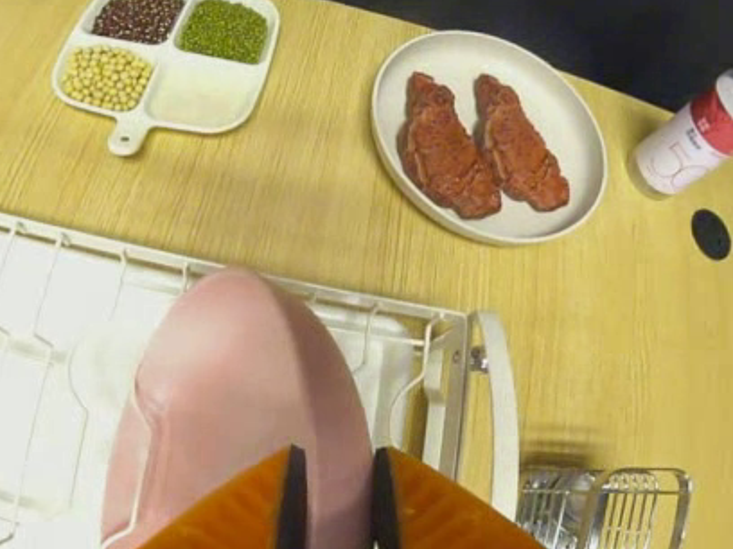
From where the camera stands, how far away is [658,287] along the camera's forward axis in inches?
16.97

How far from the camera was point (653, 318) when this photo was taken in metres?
0.42

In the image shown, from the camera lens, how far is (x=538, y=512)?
0.32 m

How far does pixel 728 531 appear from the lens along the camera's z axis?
37.0cm

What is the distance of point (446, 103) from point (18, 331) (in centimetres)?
34.0

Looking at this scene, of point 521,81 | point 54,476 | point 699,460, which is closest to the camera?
point 54,476

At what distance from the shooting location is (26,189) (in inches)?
12.71

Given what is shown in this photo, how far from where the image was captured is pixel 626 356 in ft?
1.31

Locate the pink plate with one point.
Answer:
[227, 408]

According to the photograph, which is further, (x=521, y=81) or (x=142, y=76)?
(x=521, y=81)

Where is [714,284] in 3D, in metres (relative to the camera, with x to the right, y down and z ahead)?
(0.303, 0.018, 0.451)

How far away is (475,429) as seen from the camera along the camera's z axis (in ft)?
1.15

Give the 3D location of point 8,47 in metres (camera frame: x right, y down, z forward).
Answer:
(-0.271, -0.191, 0.353)

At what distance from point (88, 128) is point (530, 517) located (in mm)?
401

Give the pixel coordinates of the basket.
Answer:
(622, 515)

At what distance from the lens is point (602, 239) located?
1.419ft

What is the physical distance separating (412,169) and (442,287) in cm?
9.4

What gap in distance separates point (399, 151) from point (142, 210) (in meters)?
0.18

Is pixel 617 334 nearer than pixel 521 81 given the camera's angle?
Yes
